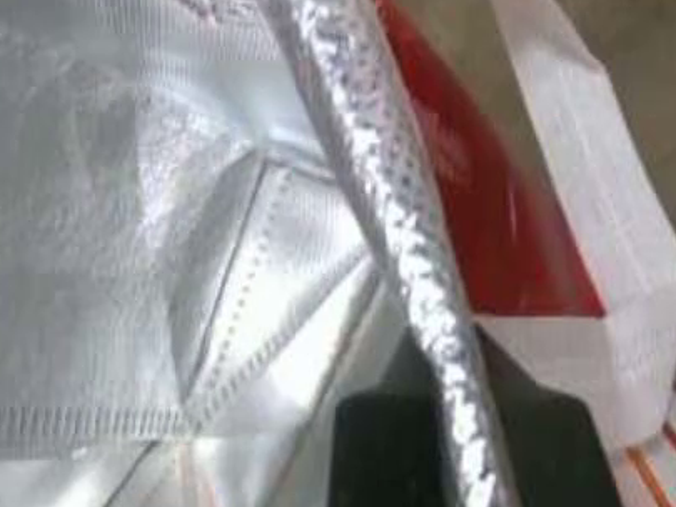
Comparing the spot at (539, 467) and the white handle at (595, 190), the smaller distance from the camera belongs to the spot at (539, 467).
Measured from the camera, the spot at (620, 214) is 19.3 centimetres away.
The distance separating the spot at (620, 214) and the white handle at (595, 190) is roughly 0.7 centimetres.
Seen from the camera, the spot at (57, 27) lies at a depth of 23.7 centimetres.
